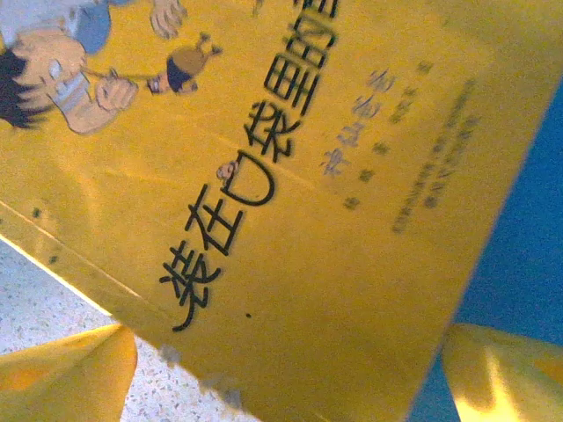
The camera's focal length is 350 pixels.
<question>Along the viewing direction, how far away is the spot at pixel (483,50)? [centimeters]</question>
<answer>Approx. 9.2 centimeters</answer>
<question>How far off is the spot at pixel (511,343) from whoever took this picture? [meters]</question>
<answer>Approx. 0.076 meters</answer>
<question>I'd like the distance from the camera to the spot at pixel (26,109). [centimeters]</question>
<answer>Approx. 10.7 centimeters</answer>
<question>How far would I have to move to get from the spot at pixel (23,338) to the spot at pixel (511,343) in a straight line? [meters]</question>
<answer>Approx. 0.328 meters</answer>
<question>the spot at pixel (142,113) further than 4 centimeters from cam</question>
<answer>Yep</answer>
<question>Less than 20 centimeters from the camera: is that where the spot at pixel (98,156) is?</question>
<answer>Yep</answer>
